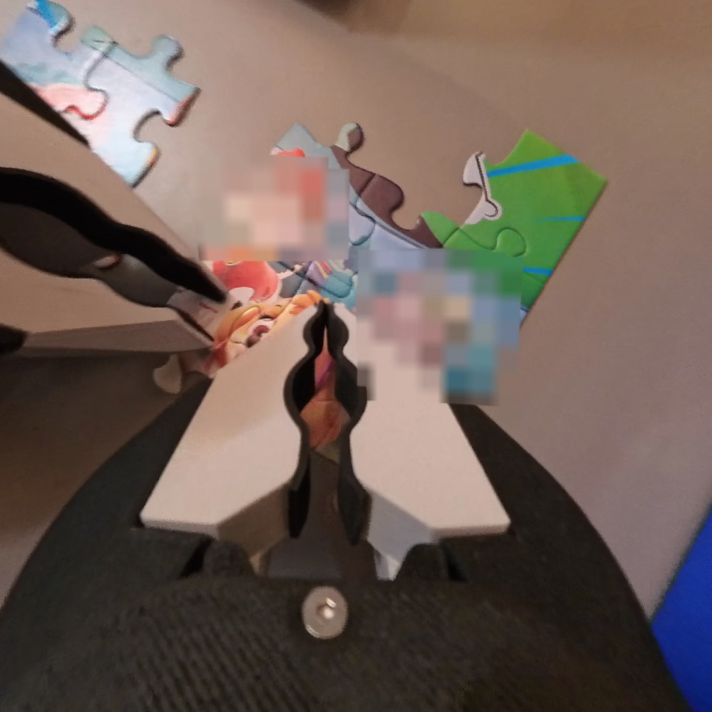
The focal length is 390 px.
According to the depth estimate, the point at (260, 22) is 18 centimetres from the camera.
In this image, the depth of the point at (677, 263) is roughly 19 centimetres.
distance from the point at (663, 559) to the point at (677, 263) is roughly 13 centimetres
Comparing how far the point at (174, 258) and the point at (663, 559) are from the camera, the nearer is the point at (174, 258).
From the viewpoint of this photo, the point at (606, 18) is 19 centimetres away.
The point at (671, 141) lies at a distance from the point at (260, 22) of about 20 centimetres.
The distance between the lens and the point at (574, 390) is 18 centimetres.
